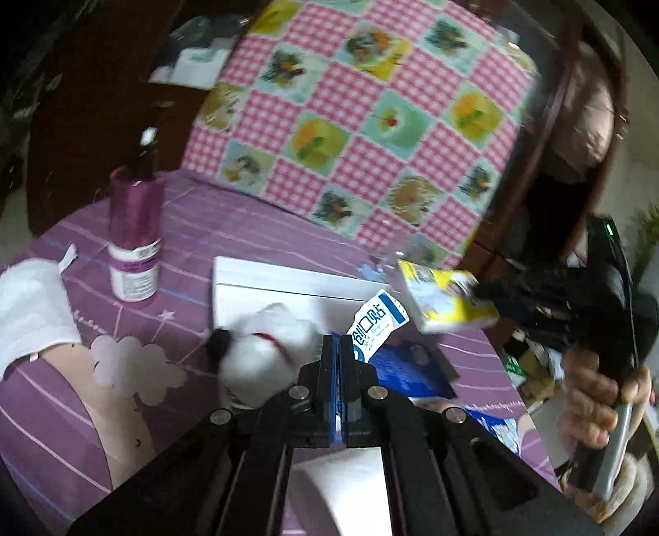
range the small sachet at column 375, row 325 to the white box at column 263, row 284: 201 mm
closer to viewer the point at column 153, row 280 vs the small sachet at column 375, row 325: the small sachet at column 375, row 325
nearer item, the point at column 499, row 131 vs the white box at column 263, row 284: the white box at column 263, row 284
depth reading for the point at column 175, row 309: 221 mm
